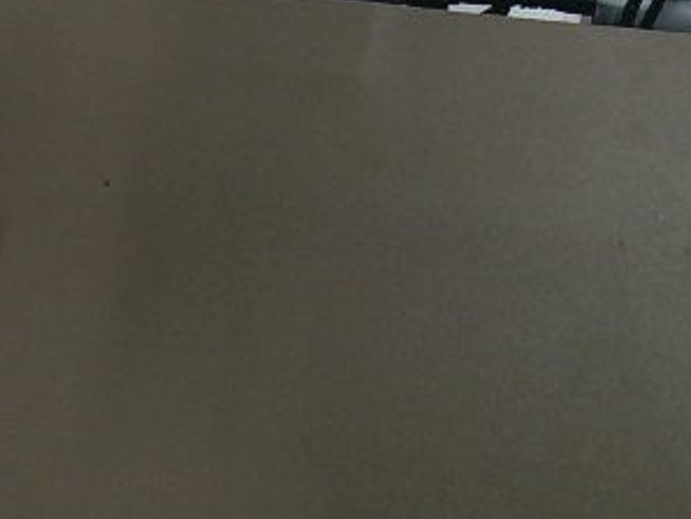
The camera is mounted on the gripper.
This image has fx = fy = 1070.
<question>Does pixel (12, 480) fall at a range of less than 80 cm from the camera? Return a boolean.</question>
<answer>true</answer>
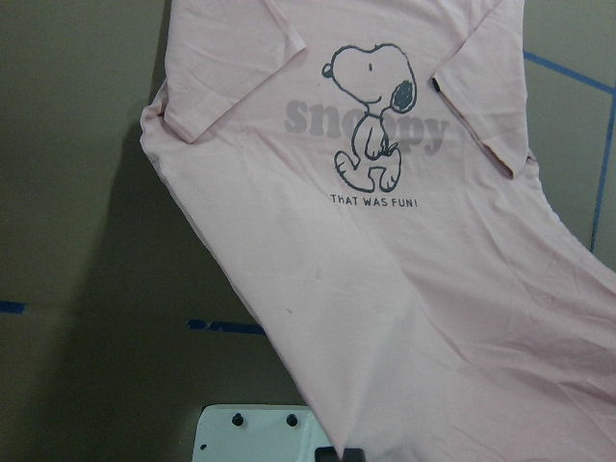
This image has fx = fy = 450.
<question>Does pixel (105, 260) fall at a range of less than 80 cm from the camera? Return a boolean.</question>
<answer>true</answer>
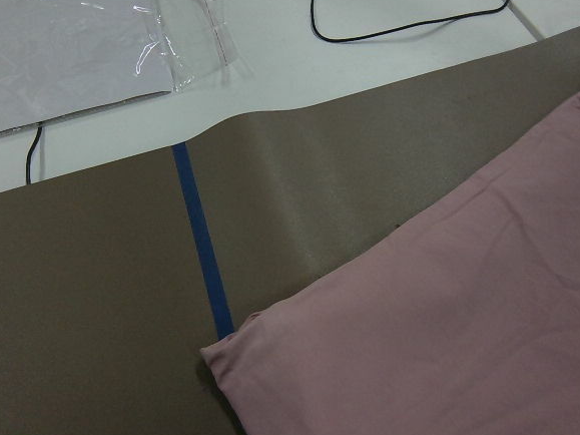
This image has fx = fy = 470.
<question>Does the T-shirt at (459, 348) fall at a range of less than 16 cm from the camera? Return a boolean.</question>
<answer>false</answer>
